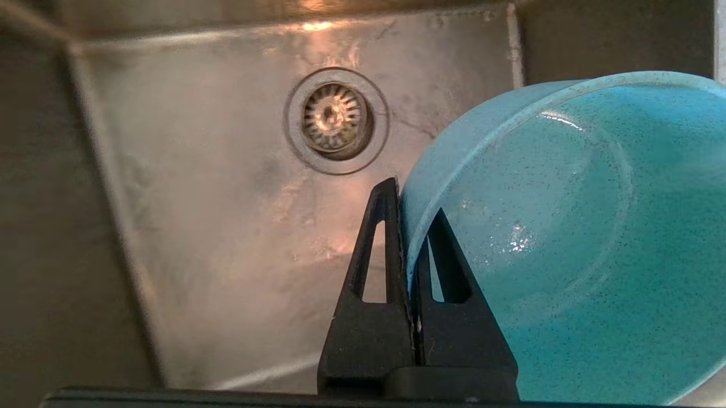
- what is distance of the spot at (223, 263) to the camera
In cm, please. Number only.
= 39.4
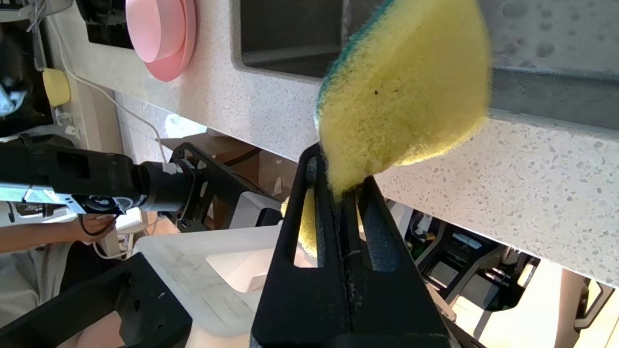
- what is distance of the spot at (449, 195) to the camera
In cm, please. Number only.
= 32.8
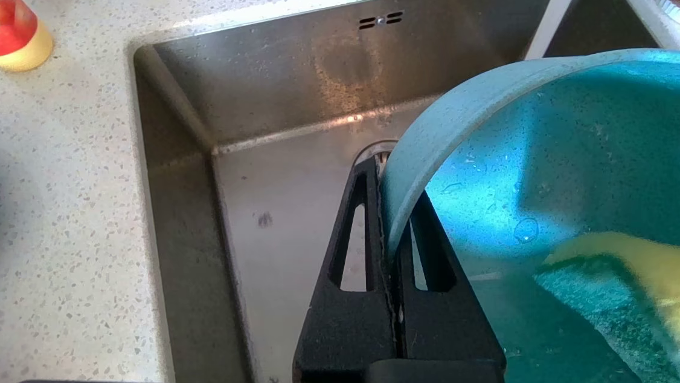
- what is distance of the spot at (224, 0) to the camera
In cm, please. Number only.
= 37.9
